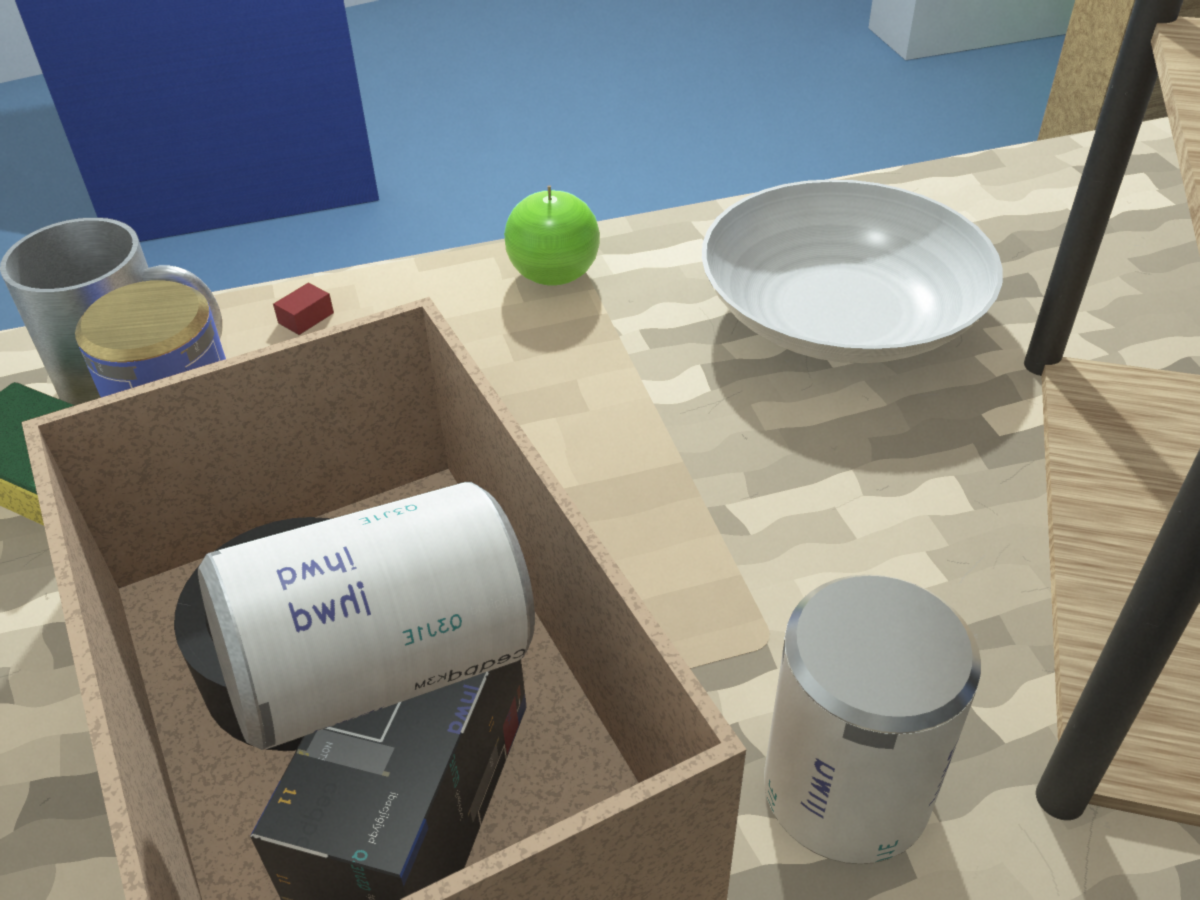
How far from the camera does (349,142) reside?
7.187 ft

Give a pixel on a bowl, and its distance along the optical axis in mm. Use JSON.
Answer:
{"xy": [851, 269], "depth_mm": 790}

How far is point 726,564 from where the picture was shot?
603mm

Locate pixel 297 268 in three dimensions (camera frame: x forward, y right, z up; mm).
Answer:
(2127, -572, 343)

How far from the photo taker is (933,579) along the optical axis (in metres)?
0.593

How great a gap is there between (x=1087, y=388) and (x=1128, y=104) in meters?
0.177

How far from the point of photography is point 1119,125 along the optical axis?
0.592 meters

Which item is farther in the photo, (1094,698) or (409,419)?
(409,419)

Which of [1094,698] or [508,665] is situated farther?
[508,665]

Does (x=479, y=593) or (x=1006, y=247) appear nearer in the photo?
(x=479, y=593)

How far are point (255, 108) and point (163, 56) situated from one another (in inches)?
7.04

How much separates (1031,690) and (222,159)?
1.963 metres

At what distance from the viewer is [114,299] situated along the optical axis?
581 millimetres

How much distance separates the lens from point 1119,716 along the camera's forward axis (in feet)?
1.434

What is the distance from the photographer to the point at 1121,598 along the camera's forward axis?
0.570m

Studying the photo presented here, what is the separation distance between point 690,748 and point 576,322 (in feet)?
1.293

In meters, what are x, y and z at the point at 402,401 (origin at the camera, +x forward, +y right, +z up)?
(0.608, -0.107, 0.026)

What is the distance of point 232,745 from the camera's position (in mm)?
525
